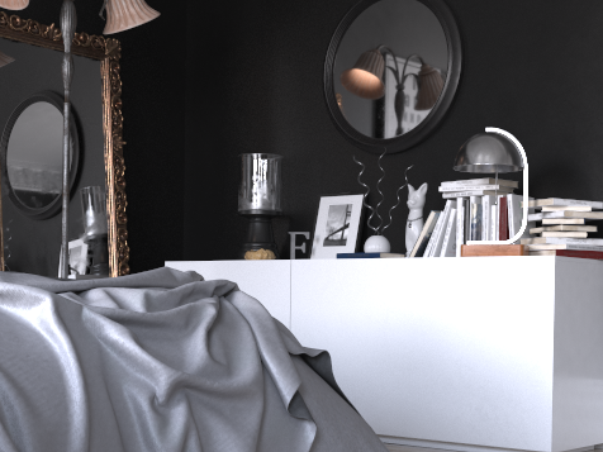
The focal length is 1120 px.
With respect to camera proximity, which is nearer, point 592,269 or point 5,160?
point 592,269

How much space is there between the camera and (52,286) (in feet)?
11.0

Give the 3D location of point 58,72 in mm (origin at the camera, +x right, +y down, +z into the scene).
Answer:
(-1352, -849, 6390)

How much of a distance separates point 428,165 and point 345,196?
21.9 inches

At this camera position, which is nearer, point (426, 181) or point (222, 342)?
point (222, 342)

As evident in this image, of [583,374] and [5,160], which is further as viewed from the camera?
[5,160]

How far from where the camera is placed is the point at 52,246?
20.3 feet

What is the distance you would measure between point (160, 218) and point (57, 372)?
161 inches

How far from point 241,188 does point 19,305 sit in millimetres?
3428

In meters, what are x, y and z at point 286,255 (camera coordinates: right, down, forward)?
(-0.08, 0.17, 6.58)

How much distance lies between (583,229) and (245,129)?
2.48m

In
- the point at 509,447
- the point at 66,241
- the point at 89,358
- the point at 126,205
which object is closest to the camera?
the point at 89,358

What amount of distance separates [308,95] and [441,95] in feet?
3.09

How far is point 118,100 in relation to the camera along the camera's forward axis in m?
6.68

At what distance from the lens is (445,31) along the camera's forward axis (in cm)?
592

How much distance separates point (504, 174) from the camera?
5679 mm

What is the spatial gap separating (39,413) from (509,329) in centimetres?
259

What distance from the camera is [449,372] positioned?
16.5 ft

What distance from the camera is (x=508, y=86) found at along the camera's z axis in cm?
570

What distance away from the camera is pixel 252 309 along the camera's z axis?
3.66 meters

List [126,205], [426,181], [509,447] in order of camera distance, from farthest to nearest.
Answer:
1. [126,205]
2. [426,181]
3. [509,447]

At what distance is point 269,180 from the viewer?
21.0 ft

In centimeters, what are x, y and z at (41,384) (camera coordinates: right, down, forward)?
(-66, 40, 286)
